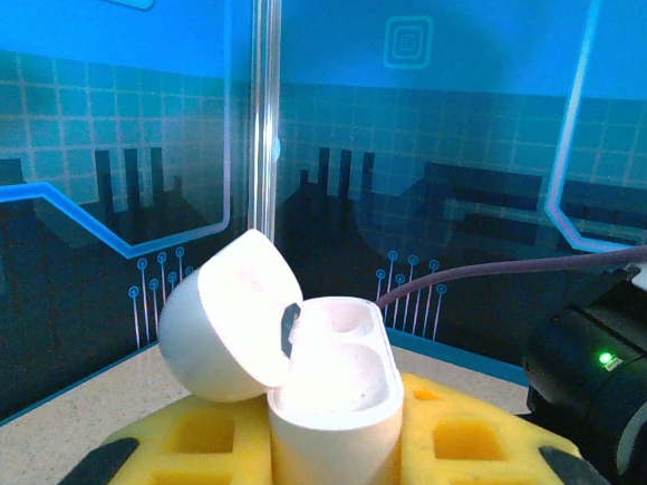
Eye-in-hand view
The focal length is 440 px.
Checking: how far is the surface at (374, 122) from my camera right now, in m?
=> 0.714 metres
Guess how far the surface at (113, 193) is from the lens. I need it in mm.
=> 590 millimetres
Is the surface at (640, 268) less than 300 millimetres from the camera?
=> Yep
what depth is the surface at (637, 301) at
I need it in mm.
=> 193 millimetres
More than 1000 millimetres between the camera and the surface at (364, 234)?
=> Nope
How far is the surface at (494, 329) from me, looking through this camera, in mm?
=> 692 millimetres
